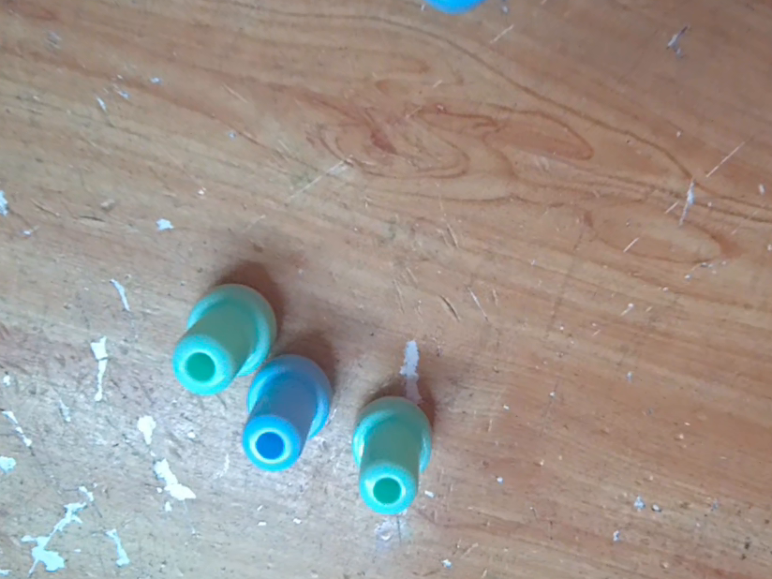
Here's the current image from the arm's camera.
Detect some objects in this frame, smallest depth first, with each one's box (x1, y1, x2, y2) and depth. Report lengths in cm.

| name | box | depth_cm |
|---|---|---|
| blue plastic peg | [172, 284, 276, 395] | 17.7 |
| blue plastic peg | [242, 354, 332, 471] | 18.5 |
| blue plastic peg | [352, 397, 432, 514] | 18.9 |

